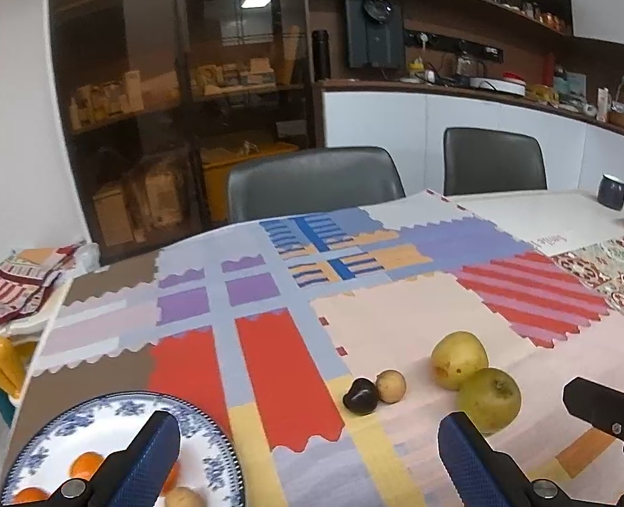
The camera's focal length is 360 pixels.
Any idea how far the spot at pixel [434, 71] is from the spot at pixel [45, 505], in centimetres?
176.2 centimetres
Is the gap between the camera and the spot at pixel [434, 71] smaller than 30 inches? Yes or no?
no
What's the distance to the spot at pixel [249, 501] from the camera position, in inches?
7.6 inches
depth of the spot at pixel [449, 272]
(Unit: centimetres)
44.9 centimetres
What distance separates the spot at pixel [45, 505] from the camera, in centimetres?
5.1 centimetres
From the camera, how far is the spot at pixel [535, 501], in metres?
0.057 metres
